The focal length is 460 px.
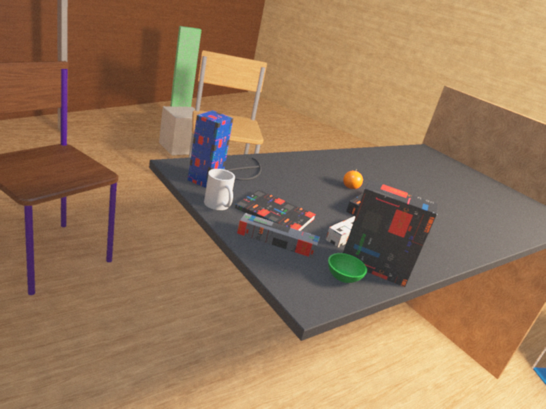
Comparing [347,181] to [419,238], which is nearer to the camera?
[419,238]

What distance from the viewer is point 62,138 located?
2.14 metres

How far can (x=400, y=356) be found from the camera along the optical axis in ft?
6.74

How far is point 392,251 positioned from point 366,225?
0.280 ft

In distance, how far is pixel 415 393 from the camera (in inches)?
74.04

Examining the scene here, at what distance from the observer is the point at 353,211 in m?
1.36

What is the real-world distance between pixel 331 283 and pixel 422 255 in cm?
34.2

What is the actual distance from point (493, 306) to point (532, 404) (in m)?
0.44

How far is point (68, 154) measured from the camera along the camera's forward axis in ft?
6.86

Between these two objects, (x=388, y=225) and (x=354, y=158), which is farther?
(x=354, y=158)

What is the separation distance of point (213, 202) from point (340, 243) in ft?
1.15

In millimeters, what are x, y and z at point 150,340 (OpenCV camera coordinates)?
(-491, 546, 1828)

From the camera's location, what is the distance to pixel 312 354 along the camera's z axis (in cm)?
194.9

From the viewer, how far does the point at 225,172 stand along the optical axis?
1239 mm

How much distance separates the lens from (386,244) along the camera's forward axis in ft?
3.48

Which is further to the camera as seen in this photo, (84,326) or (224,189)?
(84,326)

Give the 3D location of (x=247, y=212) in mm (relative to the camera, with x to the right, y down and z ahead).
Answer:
(-69, 21, 1232)
